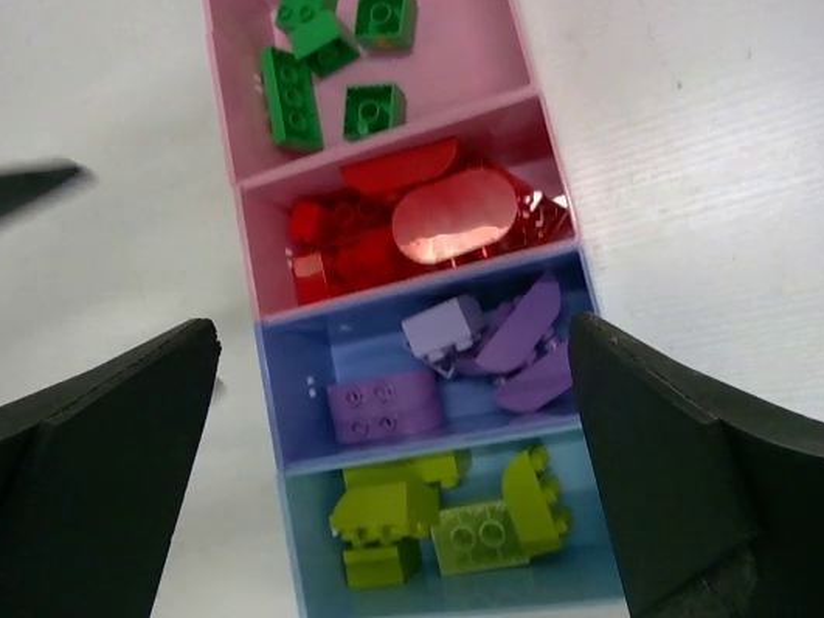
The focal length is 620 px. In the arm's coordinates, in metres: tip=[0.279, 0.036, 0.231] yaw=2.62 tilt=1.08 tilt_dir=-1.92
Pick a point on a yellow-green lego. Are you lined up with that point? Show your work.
Yellow-green lego: at (542, 524)
Spot straight below the gripper: (505, 344)
Offset right in the picture ~ 0.010 m
Offset up in the picture ~ -0.085 m
Picture right, in the arm's axes = (cos(yaw), sin(yaw)) = (cos(2.62), sin(2.62)) = (-0.867, 0.498)
Picture up, in the arm's axes = (-sin(yaw), cos(yaw)) = (-0.498, -0.867)
Move = offset right * picture right + offset up * picture up = 0.010 * (-0.867, 0.498) + (-0.085) * (-0.498, -0.867) = (0.034, 0.079) m
Target = tip + move = (0.279, 0.036) + (0.034, 0.079) = (0.313, 0.115) m
Distance to move = sqrt(0.034**2 + 0.079**2) = 0.086 m
Lined up (within 0.02 m)? 0.086 >= 0.02, so no
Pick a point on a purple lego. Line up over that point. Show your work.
Purple lego: at (394, 407)
Spot straight below the gripper: (505, 344)
Offset right in the picture ~ -0.062 m
Offset up in the picture ~ -0.031 m
Picture right, in the arm's axes = (cos(yaw), sin(yaw)) = (cos(2.62), sin(2.62)) = (-0.867, 0.498)
Picture up, in the arm's axes = (-sin(yaw), cos(yaw)) = (-0.498, -0.867)
Move = offset right * picture right + offset up * picture up = -0.062 * (-0.867, 0.498) + (-0.031) * (-0.498, -0.867) = (0.069, -0.004) m
Target = tip + move = (0.279, 0.036) + (0.069, -0.004) = (0.348, 0.032) m
Distance to move = sqrt(0.069**2 + (-0.004)**2) = 0.069 m
Lined up already (within 0.02 m)? 0.069 >= 0.02, so no
